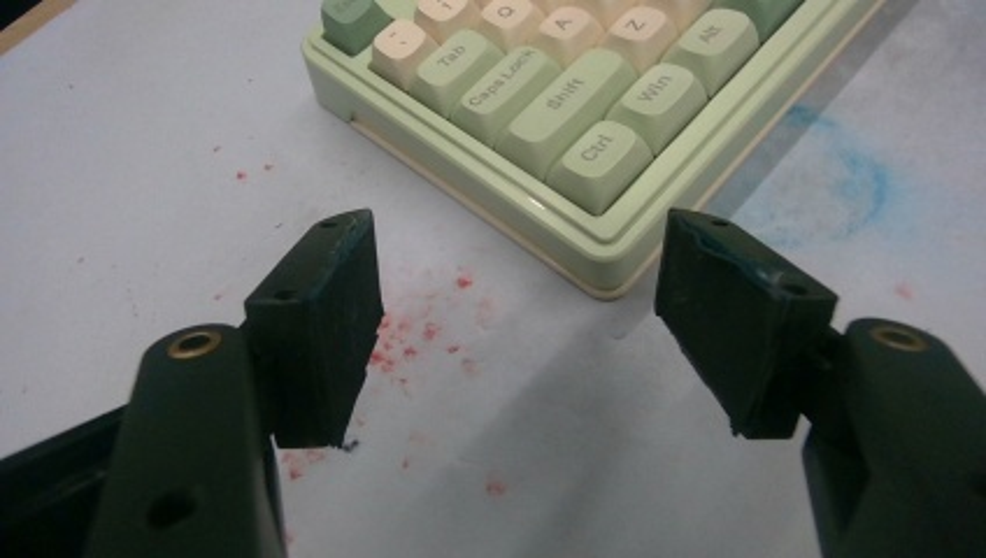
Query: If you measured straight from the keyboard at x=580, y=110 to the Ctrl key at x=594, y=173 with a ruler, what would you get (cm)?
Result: 2.1 centimetres
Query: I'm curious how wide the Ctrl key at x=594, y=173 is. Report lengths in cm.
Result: 2.2 centimetres
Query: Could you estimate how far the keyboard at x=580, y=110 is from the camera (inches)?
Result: 5.2 inches
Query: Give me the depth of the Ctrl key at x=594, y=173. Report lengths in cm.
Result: 12.2 centimetres
